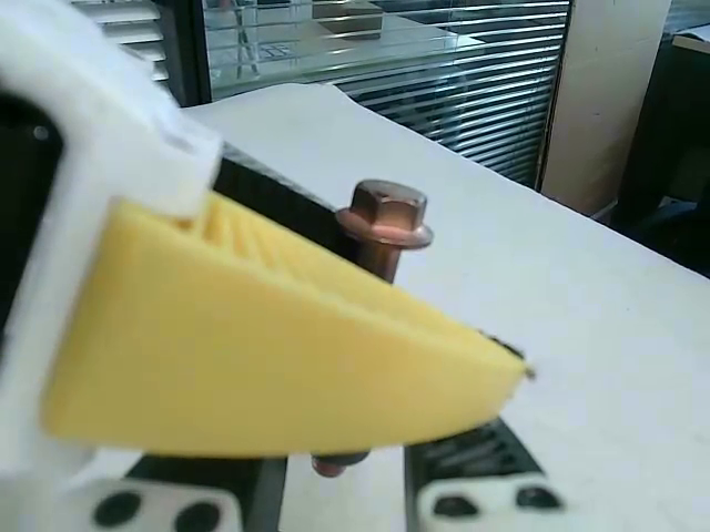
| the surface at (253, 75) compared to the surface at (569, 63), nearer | The surface at (253, 75) |
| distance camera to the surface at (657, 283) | 16.0 in |
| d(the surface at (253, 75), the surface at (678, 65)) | 44.0 in |
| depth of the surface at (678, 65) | 51.2 in |
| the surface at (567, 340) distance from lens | 13.4 in |
